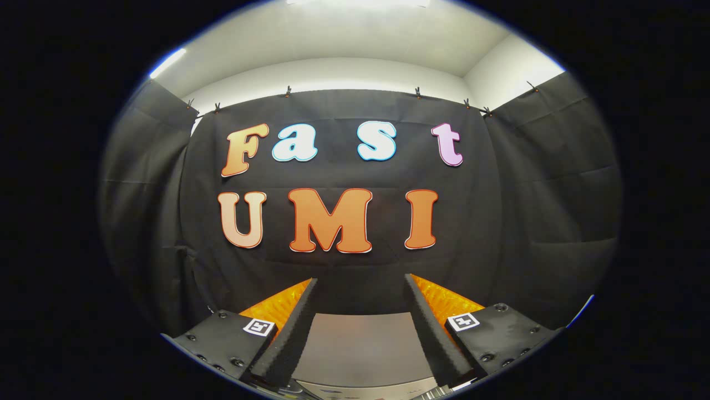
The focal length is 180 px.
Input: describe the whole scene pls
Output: Two gripper fingers with orange and black parts reach in from the bottom, each with a small black-and-white marker near it. Behind them, cut-out letters in two rows hang on dark fabric that is clipped along the top. Pale walls and ceiling lights show above the fabric.
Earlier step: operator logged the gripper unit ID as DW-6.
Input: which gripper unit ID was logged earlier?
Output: DW-6
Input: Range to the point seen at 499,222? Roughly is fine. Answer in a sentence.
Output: As far as I can tell, the point seen at 499,222 is 86 cm from the camera.
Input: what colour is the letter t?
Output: The t is pinkish purple.
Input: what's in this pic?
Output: A fisheye view from a gripper facing a black cloth backdrop with colourful letters on it.
